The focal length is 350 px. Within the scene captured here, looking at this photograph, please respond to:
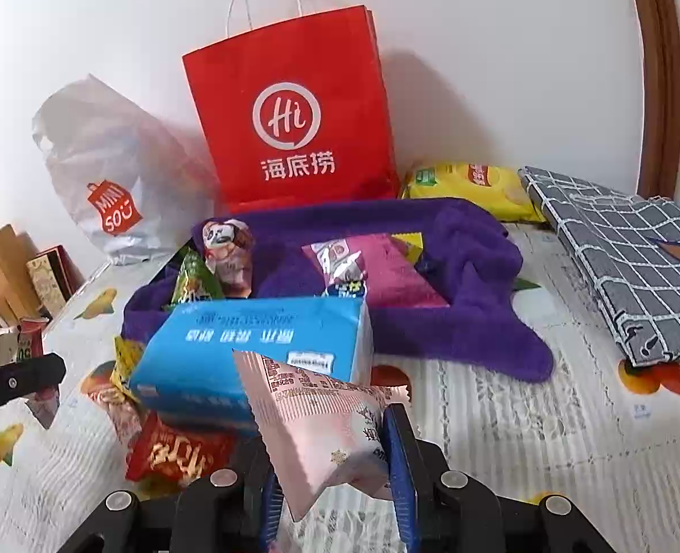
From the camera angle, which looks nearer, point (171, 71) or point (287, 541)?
point (287, 541)

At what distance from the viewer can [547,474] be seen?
0.507 ft

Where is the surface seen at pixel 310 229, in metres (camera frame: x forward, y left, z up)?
(0.435, 0.037, 0.059)

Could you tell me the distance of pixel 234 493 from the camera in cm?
6.7

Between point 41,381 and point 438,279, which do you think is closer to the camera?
point 41,381

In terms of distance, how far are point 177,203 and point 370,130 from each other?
0.900ft

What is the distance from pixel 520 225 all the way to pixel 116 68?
0.70 meters

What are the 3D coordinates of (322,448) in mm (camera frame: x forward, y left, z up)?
(82, 5, -44)

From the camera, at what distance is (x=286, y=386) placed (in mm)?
90

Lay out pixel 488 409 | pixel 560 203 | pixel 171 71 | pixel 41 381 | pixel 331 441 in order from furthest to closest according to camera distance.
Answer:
pixel 171 71 → pixel 560 203 → pixel 488 409 → pixel 41 381 → pixel 331 441

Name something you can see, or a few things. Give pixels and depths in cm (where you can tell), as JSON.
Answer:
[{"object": "folded grey checked cloth", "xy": [663, 272]}, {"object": "yellow chip bag", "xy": [475, 186], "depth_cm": 41.3}, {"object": "red packet", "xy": [179, 454], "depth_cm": 18.0}, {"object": "purple fleece cloth", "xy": [469, 289], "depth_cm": 25.1}, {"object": "pale pink foil snack pouch", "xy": [327, 426], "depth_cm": 8.8}, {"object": "blue tissue pack", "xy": [204, 365], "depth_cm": 19.7}]

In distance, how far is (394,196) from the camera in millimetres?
417

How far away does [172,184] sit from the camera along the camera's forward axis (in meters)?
0.43

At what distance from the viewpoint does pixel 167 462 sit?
0.570 ft

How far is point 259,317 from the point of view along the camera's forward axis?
22.3 cm

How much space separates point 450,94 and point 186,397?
0.49 meters

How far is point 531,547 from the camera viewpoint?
0.05 m

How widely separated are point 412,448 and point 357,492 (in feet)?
0.38
